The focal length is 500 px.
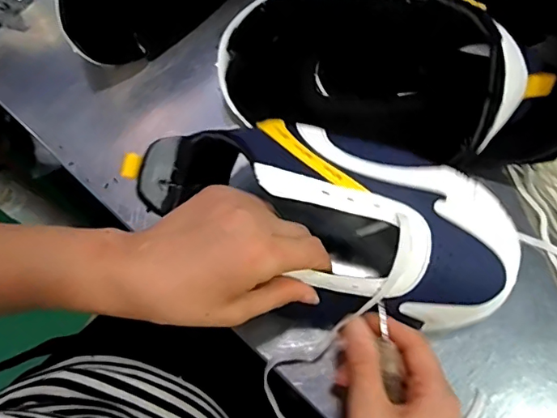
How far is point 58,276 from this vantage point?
28.5cm

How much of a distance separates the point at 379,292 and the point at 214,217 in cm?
11.9

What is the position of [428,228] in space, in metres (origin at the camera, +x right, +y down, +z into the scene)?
(0.096, 0.013, 0.319)

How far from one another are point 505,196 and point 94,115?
1.216 ft

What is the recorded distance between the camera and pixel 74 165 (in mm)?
441

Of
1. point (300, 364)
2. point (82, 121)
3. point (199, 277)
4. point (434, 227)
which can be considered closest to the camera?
point (199, 277)

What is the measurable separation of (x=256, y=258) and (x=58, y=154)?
263 mm

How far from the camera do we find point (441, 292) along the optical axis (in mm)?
323

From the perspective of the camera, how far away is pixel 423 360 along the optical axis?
0.32 meters

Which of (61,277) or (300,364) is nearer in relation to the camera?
(61,277)

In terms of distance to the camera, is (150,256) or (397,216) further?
(397,216)

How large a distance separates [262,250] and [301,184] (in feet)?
0.20

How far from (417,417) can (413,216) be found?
0.12 meters

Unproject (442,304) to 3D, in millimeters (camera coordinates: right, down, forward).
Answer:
(108, 63, 331)

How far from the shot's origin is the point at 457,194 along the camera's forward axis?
337 mm

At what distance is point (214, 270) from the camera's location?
27.8 centimetres

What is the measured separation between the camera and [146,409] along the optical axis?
16.17 inches

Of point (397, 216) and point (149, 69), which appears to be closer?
point (397, 216)

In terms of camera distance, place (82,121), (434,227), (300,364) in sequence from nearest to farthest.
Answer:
(434,227) < (300,364) < (82,121)

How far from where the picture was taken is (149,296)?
0.924ft

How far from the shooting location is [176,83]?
46.3 cm

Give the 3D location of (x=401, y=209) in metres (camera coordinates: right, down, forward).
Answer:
(0.079, 0.000, 0.323)

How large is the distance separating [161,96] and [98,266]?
22.1 cm
